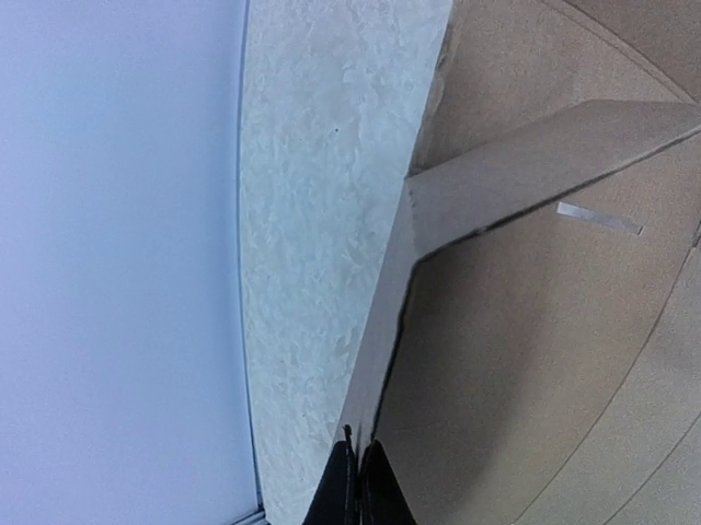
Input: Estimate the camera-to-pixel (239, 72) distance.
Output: The camera is 49.2 cm from pixel (239, 72).
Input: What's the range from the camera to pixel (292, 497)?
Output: 51.4 cm from the camera.
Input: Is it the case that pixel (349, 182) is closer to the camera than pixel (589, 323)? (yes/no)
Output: no
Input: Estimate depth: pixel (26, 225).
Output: Approximately 33.4 cm.
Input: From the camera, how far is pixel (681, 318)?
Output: Somewhere near 16.8 cm.
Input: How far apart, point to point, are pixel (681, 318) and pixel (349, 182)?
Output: It comes to 28.6 cm.
